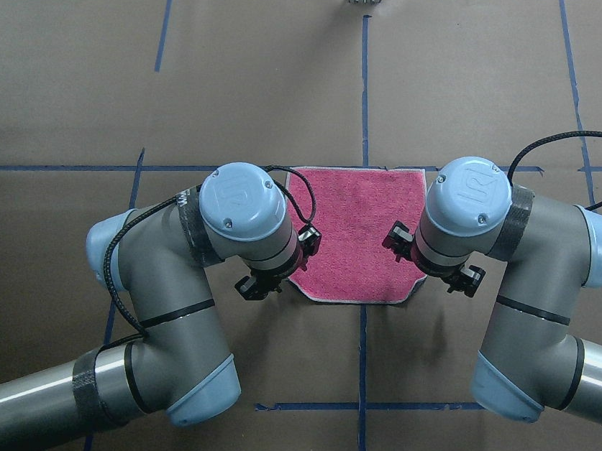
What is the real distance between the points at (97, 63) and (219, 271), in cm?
50.3
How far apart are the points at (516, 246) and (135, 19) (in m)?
0.927
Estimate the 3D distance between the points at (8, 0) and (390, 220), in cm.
91.1
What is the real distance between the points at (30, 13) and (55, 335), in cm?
67.7
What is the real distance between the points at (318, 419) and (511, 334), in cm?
38.5
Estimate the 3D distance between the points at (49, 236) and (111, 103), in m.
0.270
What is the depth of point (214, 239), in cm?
50.0
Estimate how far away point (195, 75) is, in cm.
96.4
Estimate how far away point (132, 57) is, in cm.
98.0
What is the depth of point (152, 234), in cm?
48.9
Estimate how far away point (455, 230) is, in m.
0.490
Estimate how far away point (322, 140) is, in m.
0.921
